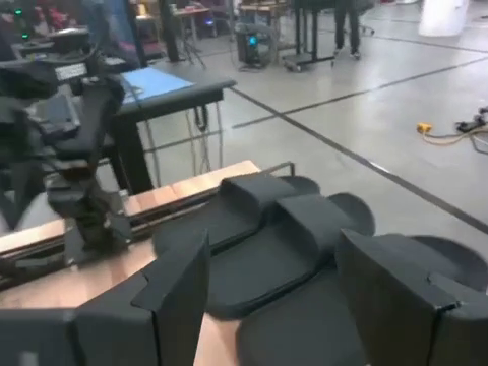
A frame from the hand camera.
The black slide located at (x=281, y=255) — how much sideways and how much up or down to line up (cm)? Roughly is fine. Don't use digits.
three centimetres to the right, fourteen centimetres down

Sideways distance, fingertips to the strap located at (x=315, y=220) (cm)? Roughly is fine. Don't use digits.
seven centimetres to the right

how far do the fingers have to go forward to get to the black slide located at (x=281, y=255)
I need it in cm. Roughly is fine. Don't use digits.
twenty-one centimetres

What's the depth to the strap located at (x=315, y=220) (cm)? Roughly is fine. Don't use digits.
thirty-five centimetres

